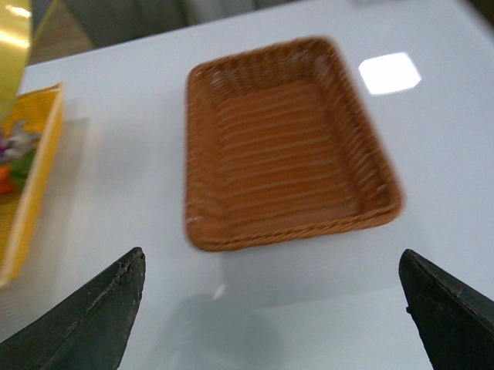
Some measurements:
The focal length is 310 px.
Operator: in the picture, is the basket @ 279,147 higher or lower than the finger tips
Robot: higher
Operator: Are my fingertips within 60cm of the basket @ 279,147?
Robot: yes
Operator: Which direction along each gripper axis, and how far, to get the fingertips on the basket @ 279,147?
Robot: 3.9cm to the right, then 10.9cm down, then 35.5cm forward
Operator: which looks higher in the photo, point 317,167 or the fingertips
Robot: point 317,167
